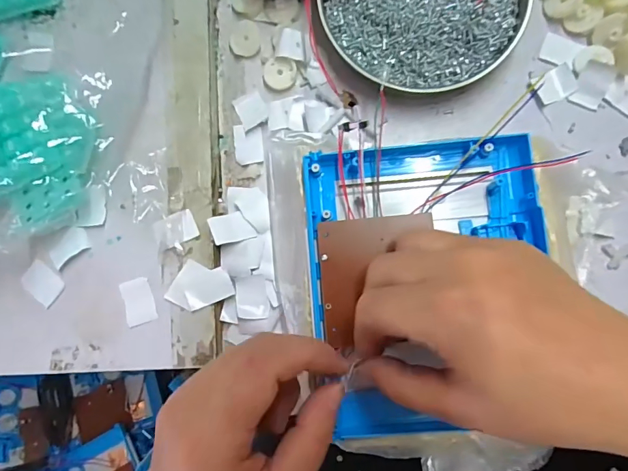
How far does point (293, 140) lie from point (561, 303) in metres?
0.174

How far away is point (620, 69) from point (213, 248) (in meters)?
0.292

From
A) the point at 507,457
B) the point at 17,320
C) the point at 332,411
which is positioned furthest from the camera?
the point at 17,320

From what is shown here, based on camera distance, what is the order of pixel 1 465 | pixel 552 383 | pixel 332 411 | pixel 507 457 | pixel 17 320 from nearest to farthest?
pixel 552 383 → pixel 332 411 → pixel 507 457 → pixel 17 320 → pixel 1 465

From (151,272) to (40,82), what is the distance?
0.497 feet

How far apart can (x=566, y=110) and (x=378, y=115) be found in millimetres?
126

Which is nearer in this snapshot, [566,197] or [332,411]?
[332,411]

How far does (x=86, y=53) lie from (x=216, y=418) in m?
0.270

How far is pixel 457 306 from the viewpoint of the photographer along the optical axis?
6.33 inches

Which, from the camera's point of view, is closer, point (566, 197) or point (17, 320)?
point (566, 197)

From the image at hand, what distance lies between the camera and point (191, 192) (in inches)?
11.28

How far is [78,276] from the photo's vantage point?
28.8 cm

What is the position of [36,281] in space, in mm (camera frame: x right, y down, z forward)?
(-189, 31, 291)

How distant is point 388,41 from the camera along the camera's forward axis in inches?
11.46

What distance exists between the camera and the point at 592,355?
0.497 ft

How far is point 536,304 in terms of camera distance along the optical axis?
0.161m

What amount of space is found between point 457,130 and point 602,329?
0.172 meters

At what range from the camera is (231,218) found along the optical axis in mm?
287

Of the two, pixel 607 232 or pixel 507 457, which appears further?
pixel 607 232

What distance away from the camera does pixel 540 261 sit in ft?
0.603

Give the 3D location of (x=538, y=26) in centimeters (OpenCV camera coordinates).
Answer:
(15.5, -14.5, 29.1)

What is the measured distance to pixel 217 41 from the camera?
30.8cm

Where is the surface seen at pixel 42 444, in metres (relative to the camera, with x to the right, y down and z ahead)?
(-0.389, 0.300, 0.613)
